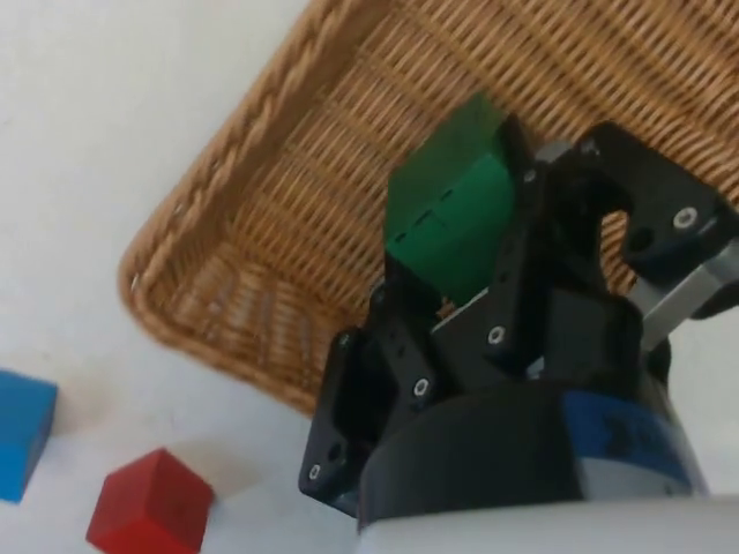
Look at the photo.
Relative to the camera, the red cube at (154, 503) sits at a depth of 41.7 cm.
